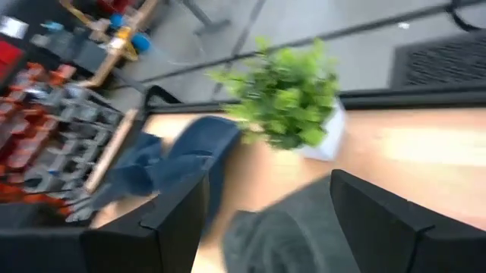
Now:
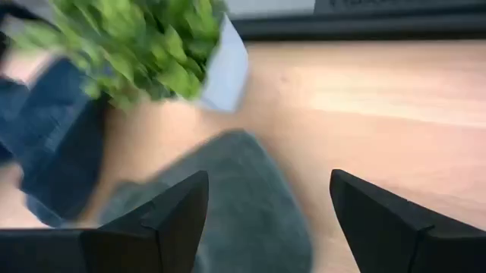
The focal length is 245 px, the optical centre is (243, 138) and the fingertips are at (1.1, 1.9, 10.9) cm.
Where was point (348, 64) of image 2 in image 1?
[431, 126]
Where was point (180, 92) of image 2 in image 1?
[308, 141]
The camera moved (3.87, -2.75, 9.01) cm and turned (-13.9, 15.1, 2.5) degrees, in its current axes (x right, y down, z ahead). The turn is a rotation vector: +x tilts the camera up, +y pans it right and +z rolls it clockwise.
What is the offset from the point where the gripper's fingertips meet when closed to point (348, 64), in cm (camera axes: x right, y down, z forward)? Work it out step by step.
Same point in image 1: (431, 126)
Lens distortion: small
Corrected for the turn = (431, 126) rotated by (13.9, -15.1, -2.5) degrees = (347, 64)
Disparity in x = 347 − 348 = -1 px, too small to triangulate
Depth by eye ≈ 20.7 cm
Right of the camera = (x − centre x) × depth / focal length = (348 − 243) × 20.7 / 245 = 8.9 cm
Down from the camera = (y − centre y) × depth / focal length = (64 − 138) × 20.7 / 245 = -6.3 cm
From the fingertips = (right, down, depth) − fingertips = (8.9, -6.3, 20.7) − (1.1, 1.9, 10.9) = (7.8, -8.2, 9.8) cm
Between the fingers? no
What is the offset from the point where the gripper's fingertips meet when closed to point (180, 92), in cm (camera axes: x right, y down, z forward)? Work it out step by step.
Same point in image 1: (308, 141)
Lens distortion: small
Corrected for the turn = (308, 141) rotated by (13.9, -15.1, -2.5) degrees = (241, 80)
Disparity in x = 241 − 180 = 61 px
Pixels from centre = 241 − 243 = -2 px
Depth = (focal length × move right − pixels from centre × move ahead) / disparity = (245 × 3.87 − (-2) × 9.01) / 61 = (948.15 − (-18.02)) / 61 = 966.17 / 61 = 15.8 cm
Right of the camera = (x − centre x) × depth / focal length = (180 − 243) × 15.8 / 245 = -4.1 cm
Down from the camera = (y − centre y) × depth / focal length = (92 − 138) × 15.8 / 245 = -3.0 cm
From the fingertips = (right, down, depth) − fingertips = (-4.1, -3.0, 15.8) − (1.1, 1.9, 10.9) = (-5.2, -4.9, 4.9) cm
Between the fingers? no
